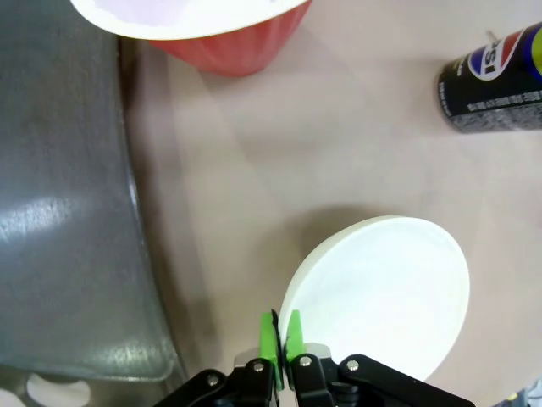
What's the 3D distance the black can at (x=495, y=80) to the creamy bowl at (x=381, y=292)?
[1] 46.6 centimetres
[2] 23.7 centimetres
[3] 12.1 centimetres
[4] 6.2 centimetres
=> 3
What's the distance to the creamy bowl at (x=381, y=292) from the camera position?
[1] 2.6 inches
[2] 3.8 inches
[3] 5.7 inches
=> 3
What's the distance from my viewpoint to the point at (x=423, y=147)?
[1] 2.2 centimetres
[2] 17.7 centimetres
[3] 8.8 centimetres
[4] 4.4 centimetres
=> 2
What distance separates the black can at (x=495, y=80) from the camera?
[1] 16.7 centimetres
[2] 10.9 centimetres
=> 2
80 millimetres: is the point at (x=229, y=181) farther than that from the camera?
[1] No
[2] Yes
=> 2
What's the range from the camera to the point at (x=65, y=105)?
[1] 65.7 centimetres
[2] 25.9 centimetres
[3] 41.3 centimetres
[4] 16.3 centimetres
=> 4
